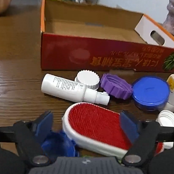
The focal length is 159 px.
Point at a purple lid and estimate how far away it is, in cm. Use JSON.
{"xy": [115, 85], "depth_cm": 23.2}
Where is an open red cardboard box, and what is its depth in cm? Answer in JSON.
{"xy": [109, 57], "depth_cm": 28.1}
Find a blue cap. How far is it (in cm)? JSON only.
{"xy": [58, 146], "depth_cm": 14.4}
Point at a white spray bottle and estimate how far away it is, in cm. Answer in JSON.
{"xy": [70, 90], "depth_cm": 21.3}
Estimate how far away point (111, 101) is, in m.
0.246
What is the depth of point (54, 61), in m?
0.260
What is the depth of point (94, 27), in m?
0.460
